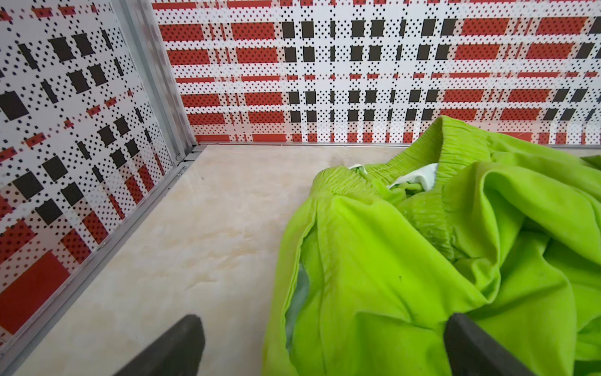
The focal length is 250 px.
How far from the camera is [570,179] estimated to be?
16.7 cm

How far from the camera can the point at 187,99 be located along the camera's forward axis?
48.6 centimetres

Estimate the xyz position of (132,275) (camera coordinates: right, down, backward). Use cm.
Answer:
(-16.6, 8.1, -27.0)

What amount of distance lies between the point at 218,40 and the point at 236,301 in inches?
15.01

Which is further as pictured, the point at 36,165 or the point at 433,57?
the point at 433,57

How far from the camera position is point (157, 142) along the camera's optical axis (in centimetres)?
48.3

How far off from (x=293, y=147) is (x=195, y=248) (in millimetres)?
234

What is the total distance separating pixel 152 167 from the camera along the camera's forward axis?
1.552ft

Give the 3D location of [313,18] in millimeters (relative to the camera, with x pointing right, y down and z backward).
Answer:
(22, -247, -390)

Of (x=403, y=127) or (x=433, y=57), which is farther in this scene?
(x=403, y=127)

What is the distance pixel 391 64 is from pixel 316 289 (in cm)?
39.5

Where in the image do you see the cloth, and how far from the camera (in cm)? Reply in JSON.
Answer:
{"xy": [464, 254], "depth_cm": 15.7}

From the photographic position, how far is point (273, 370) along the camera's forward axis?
13.1 cm

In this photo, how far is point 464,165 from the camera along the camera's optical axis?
0.766 feet

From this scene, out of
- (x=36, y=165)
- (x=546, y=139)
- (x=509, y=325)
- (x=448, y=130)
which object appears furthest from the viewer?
(x=546, y=139)

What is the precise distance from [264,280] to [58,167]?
27.8 centimetres

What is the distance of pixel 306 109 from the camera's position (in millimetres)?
478

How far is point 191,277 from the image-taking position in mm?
261
